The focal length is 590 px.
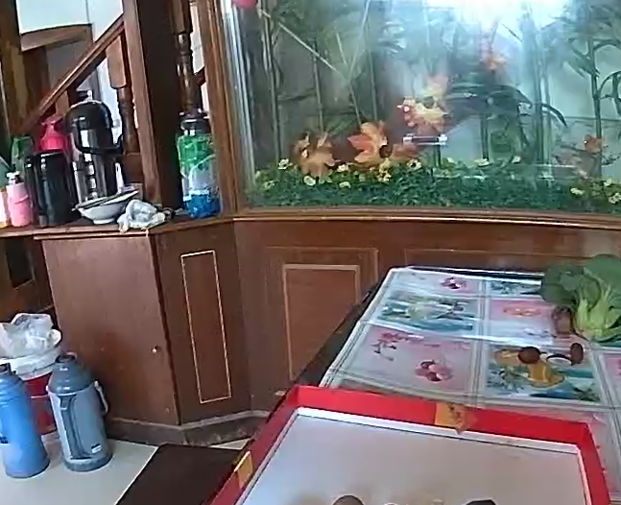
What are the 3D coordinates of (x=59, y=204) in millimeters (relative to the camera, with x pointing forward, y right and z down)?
(1726, -775, -167)

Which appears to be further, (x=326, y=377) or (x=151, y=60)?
(x=151, y=60)

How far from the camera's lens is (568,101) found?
149.4cm

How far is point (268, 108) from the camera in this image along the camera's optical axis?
1.704m

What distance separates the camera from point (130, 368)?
1758mm

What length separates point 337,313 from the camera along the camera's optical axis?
1.699m

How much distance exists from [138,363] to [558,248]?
1.274m

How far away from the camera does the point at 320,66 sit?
1.636 metres

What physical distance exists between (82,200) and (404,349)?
1.468 m

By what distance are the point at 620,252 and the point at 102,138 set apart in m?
1.645

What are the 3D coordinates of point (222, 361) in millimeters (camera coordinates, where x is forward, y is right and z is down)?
(1798, -272, 337)

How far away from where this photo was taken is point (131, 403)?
1793 mm

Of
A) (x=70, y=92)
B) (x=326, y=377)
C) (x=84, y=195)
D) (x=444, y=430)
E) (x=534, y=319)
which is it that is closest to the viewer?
(x=444, y=430)

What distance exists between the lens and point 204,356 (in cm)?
177.0

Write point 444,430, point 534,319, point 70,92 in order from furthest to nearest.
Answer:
1. point 70,92
2. point 534,319
3. point 444,430

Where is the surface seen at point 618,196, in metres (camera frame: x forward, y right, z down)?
(1.481, 0.861, -0.180)

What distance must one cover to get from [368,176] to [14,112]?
141.4cm

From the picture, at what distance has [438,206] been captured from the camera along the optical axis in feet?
5.230

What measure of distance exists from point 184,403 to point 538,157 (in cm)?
128.7

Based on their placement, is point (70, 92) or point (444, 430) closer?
point (444, 430)

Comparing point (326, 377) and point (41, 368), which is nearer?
point (326, 377)

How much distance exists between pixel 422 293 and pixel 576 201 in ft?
2.971

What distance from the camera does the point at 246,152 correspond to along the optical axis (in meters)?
1.728
